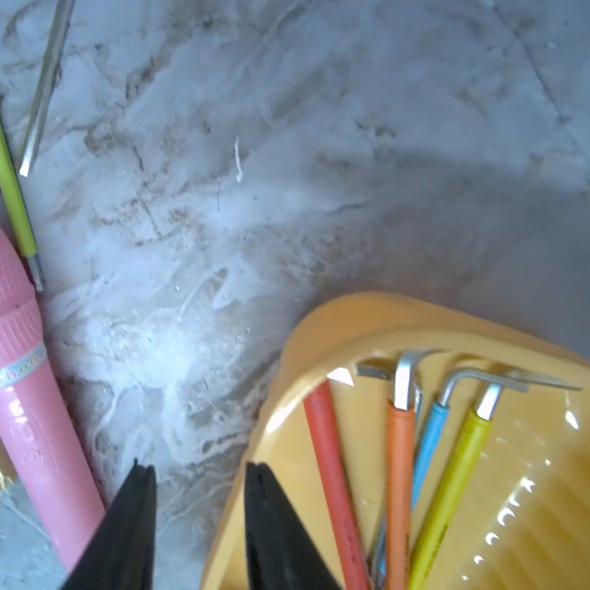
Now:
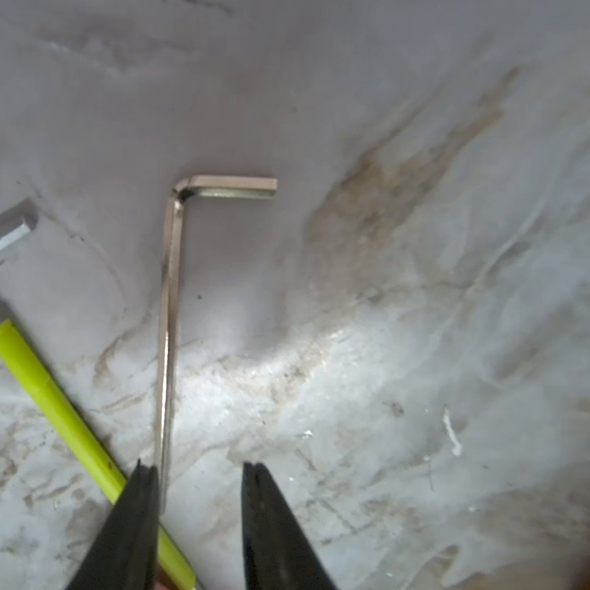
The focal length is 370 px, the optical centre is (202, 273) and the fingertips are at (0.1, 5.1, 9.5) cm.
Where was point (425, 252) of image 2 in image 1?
out of view
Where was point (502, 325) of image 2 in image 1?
[281, 73]
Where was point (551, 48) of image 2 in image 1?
out of view
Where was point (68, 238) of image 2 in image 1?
out of view
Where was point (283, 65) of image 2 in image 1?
out of view
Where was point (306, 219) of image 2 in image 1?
out of view
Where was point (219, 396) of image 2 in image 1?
[90, 80]
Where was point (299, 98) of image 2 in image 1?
out of view
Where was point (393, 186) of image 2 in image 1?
out of view
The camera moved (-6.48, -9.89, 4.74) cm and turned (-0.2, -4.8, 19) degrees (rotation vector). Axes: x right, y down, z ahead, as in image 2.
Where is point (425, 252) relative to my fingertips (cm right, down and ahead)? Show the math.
Same point in image 1: out of view, so can't triangulate
Estimated depth ≈ 9.7 cm
Right of the camera = (x - centre x) * depth / focal length = (425 - 202) * 9.7 / 370 = 5.8 cm
Down from the camera = (y - centre y) * depth / focal length = (252 - 273) * 9.7 / 370 = -0.6 cm
Offset = (right, down, depth) - fingertips = (5.8, -0.6, 9.7) - (0.1, 5.1, 9.5) = (5.7, -5.7, 0.2) cm
Is that point where the fingertips would close? no
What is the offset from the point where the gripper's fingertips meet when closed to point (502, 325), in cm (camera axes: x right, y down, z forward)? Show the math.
Same point in image 1: (281, 73)
Lens distortion: small, but non-square pixels can throw off triangulation
Estimated depth ≈ 10.2 cm
Right of the camera = (x - centre x) * depth / focal length = (502 - 202) * 10.2 / 370 = 8.3 cm
Down from the camera = (y - centre y) * depth / focal length = (325 - 273) * 10.2 / 370 = 1.4 cm
Offset = (right, down, depth) - fingertips = (8.3, 1.4, 10.2) - (0.1, 5.1, 9.5) = (8.2, -3.7, 0.7) cm
Is that point where the fingertips would close? no
